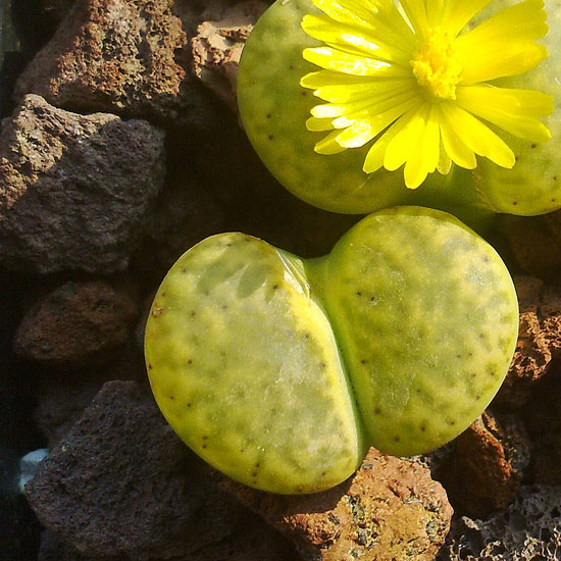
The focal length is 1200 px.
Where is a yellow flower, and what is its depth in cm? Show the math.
Pixel: (423, 64)
Edge pixels: (305, 58), (533, 66)
Apparent size = sqrt((533 - 305)**2 + (66 - 58)**2) = 228 px
Actual size ~ 1.7 cm
Depth = focal length * actual size / apparent size = 1200 * 1.7 / 228 = 8.9 cm
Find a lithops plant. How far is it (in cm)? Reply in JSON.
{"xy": [430, 86], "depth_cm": 9.0}
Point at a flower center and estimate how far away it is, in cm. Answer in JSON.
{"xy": [438, 65], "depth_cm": 9.0}
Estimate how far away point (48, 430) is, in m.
0.105
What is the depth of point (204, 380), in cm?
8.7
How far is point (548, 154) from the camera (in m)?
0.092
